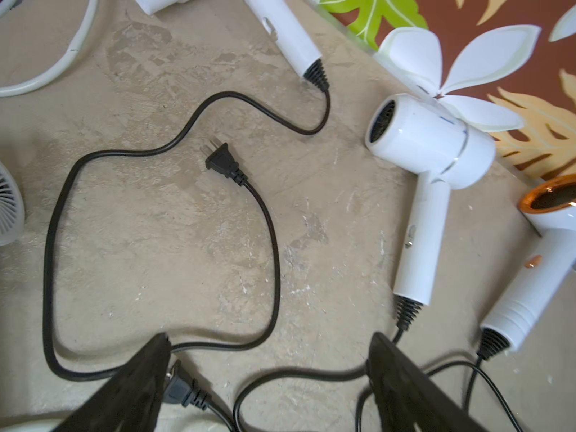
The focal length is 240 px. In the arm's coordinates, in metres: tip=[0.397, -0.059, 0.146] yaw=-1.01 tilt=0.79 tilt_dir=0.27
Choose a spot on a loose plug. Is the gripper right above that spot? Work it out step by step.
Loose plug: pixel (183, 389)
Going straight down, the gripper lands at: (231, 313)
Gap right in the picture ≈ -0.036 m
Gap up in the picture ≈ -0.048 m
Picture right, in the arm's axes = (cos(yaw), sin(yaw)) = (cos(-1.01), sin(-1.01)) = (0.532, -0.847)
Picture up, in the arm's axes = (-sin(yaw), cos(yaw)) = (0.847, 0.532)
Move = gap right · picture right + gap up · picture up = -0.036 · (0.532, -0.847) + (-0.048) · (0.847, 0.532) = (-0.060, 0.005) m
Goal = tip + move = (0.397, -0.059) + (-0.060, 0.005) = (0.337, -0.054) m
Distance to move = √((-0.060)² + 0.005²) = 0.060 m
Lined up (within 0.02 m)? 0.060 ≥ 0.02, so no
